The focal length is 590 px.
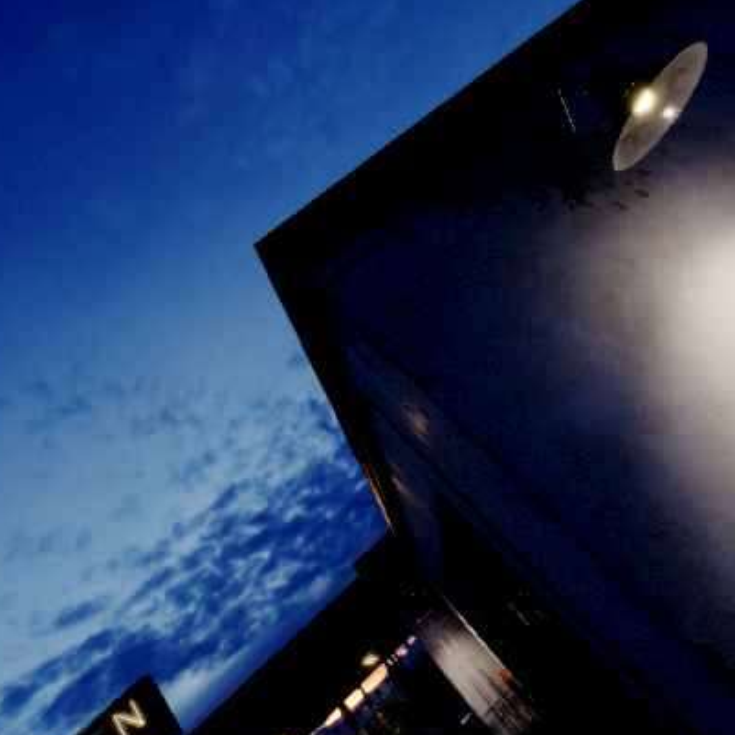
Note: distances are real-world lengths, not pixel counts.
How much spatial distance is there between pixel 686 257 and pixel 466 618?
967 cm

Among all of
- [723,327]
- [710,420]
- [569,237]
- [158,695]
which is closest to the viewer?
[710,420]

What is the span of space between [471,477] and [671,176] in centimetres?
156

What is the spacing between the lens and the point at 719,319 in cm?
223

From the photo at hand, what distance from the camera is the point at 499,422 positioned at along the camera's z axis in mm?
2168

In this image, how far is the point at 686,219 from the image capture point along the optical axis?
7.98ft

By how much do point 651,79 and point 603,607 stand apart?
189 cm

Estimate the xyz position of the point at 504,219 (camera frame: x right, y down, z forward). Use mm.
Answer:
(608, -652, 2551)

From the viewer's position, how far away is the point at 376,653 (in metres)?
22.4

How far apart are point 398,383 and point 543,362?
1.99 ft

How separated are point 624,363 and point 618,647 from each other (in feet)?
4.11

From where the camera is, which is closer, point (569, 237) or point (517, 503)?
point (517, 503)

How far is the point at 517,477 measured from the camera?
2.08 m

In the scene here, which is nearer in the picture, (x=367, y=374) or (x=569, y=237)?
(x=569, y=237)

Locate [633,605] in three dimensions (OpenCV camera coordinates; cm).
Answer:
(88, 78, 197)

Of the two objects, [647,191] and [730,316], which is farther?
[647,191]

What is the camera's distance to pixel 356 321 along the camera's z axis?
2.43 meters

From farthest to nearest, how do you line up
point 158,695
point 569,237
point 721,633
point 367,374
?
1. point 158,695
2. point 367,374
3. point 569,237
4. point 721,633

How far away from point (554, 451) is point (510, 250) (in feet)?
2.90

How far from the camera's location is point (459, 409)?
2207mm

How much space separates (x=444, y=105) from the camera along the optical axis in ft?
9.11

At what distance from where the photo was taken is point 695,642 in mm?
1805

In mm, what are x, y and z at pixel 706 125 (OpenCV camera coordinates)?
(1535, -1093, 2628)
